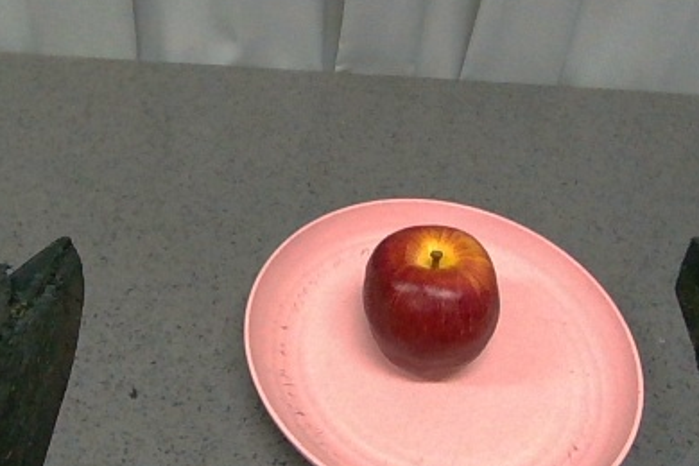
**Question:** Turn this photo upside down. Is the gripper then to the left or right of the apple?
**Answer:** right

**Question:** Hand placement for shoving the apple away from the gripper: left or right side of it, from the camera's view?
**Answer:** left

